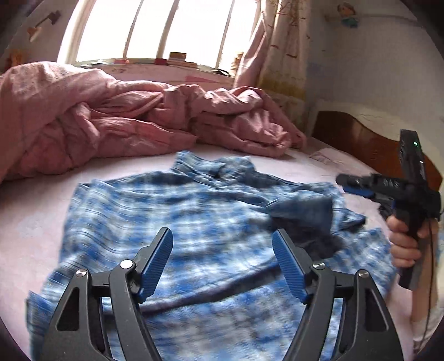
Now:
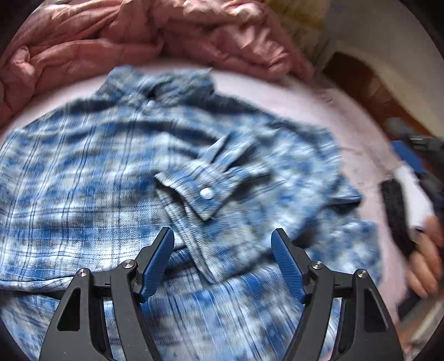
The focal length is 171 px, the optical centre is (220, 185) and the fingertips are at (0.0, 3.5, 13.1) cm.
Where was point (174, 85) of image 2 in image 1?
[229, 168]
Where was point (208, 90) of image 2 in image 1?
[251, 171]
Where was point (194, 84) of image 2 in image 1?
[243, 168]
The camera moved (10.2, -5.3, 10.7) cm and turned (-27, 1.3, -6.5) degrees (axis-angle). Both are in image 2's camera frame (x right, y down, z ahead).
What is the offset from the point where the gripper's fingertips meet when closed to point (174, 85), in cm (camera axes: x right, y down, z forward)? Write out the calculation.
In image 1: (229, 168)
Lens distortion: too large to triangulate
Depth ≈ 23.6 cm
Right of the camera ≈ -7.5 cm
Down from the camera ≈ -16.2 cm
Offset = (right, down, depth) - fingertips = (-7.5, -16.2, 23.6) - (0.0, 3.5, 13.1) = (-7.5, -19.7, 10.5) cm
Between the fingers? no
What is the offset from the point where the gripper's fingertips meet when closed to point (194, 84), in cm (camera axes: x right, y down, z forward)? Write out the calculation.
In image 1: (243, 168)
Lens distortion: too large to triangulate
Depth ≈ 23.8 cm
Right of the camera ≈ -4.2 cm
Down from the camera ≈ -16.2 cm
Offset = (right, down, depth) - fingertips = (-4.2, -16.2, 23.8) - (0.0, 3.5, 13.1) = (-4.2, -19.7, 10.7) cm
Between the fingers? no
